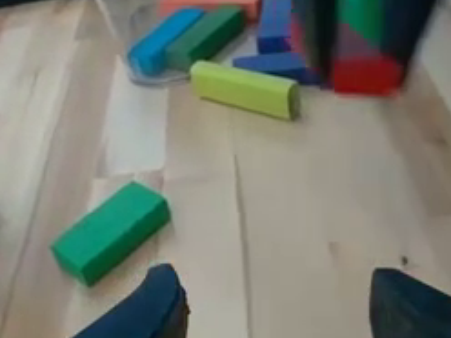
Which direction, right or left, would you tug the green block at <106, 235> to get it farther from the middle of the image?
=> left
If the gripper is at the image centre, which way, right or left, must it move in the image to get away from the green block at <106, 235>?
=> right
